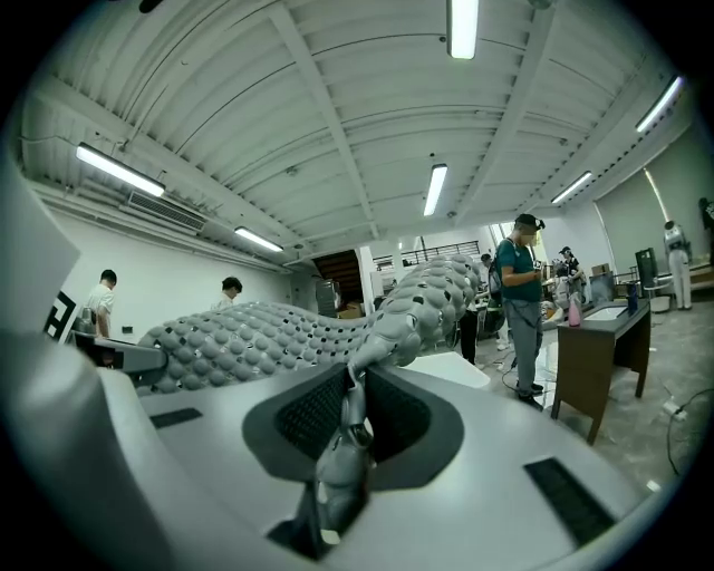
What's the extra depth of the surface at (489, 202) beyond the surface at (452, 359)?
5.5 feet
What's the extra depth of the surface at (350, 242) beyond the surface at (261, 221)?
4.8 feet
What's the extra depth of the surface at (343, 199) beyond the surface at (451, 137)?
3.6 feet
